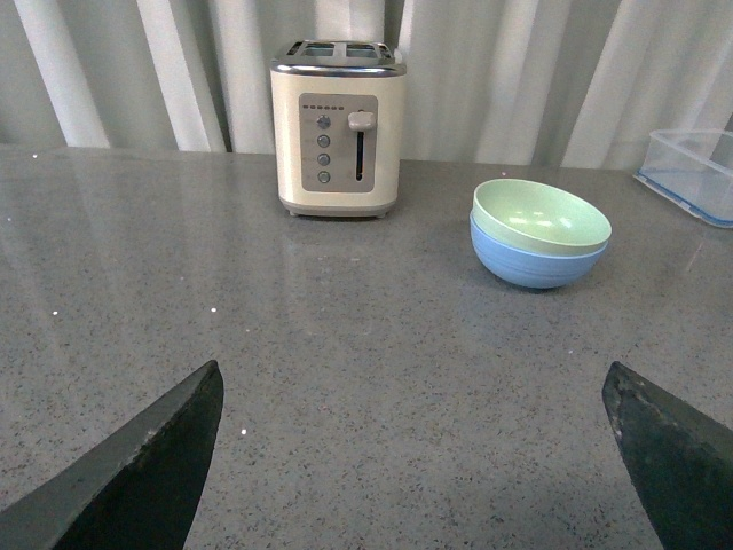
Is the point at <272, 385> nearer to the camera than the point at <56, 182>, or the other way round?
The point at <272, 385>
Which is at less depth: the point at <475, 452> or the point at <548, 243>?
The point at <475, 452>
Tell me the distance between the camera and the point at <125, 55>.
Approximately 72.2 cm
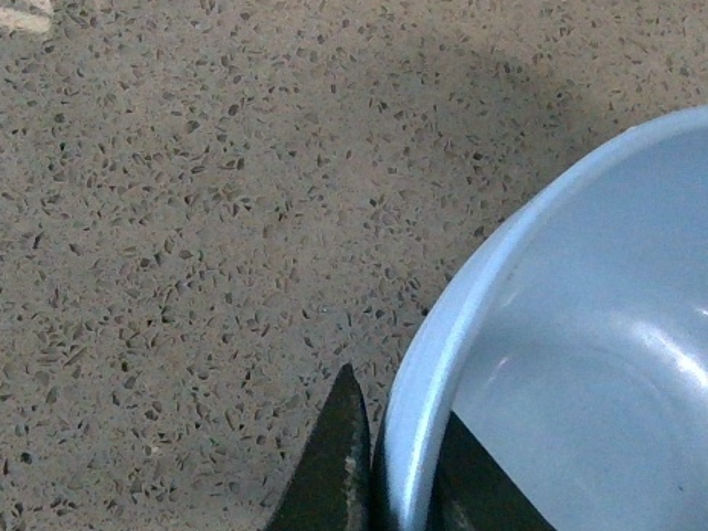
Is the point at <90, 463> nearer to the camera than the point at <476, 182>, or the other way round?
The point at <90, 463>
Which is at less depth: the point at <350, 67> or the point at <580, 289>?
The point at <580, 289>
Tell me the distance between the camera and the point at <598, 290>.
Approximately 13.6 cm
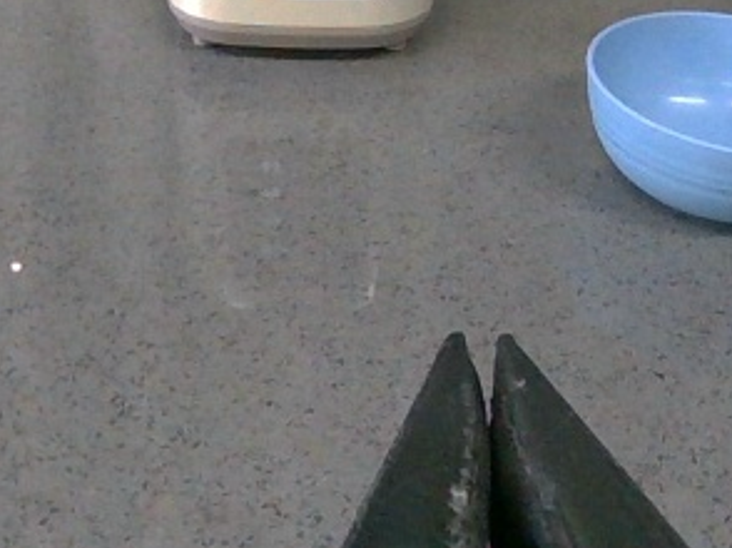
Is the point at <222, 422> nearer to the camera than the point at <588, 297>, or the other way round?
The point at <222, 422>
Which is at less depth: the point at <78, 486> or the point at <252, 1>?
The point at <78, 486>
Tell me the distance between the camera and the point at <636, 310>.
Approximately 39.4 cm
